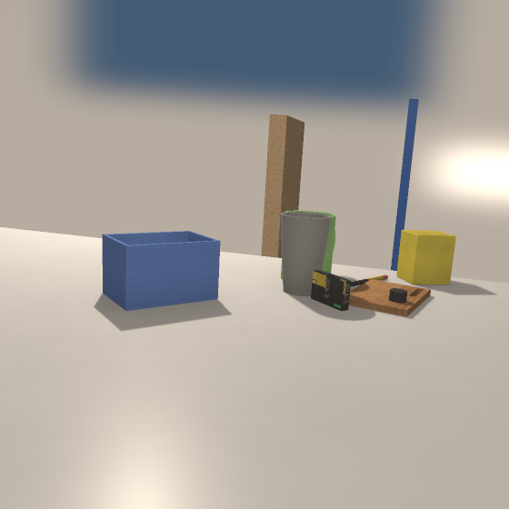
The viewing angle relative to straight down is 79 deg.
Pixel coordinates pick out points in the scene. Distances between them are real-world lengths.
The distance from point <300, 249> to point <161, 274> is 0.18 metres.
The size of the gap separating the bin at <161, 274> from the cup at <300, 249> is 0.09 metres.
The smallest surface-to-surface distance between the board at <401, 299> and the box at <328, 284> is 0.01 metres.
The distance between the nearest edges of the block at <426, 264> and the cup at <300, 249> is 0.16 metres.
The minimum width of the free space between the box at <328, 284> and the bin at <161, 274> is 0.12 metres.
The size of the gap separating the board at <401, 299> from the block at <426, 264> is 0.05 metres.
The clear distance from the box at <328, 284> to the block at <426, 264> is 0.19 metres.
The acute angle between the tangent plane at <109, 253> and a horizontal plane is 90 deg.
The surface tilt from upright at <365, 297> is 88 deg.
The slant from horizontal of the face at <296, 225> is 84 deg.
